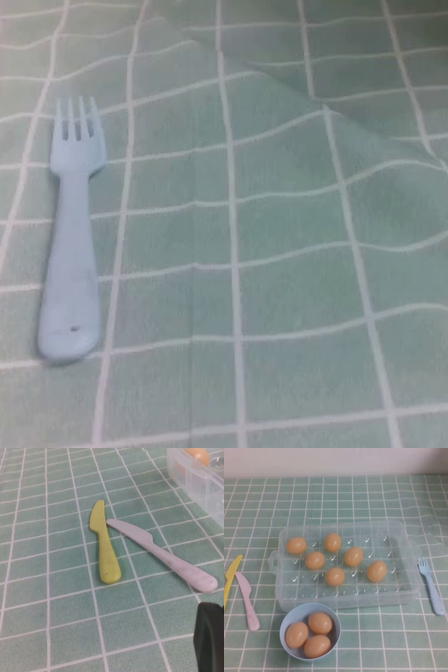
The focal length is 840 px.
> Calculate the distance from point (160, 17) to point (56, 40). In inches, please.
roughly 2.4 inches
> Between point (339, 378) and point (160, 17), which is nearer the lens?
point (339, 378)
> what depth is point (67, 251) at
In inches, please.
roughly 13.4 inches
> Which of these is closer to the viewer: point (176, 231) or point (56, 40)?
point (176, 231)
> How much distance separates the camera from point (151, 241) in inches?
roughly 13.7 inches
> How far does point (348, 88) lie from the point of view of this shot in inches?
roughly 16.5 inches
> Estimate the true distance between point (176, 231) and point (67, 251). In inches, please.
roughly 1.8 inches
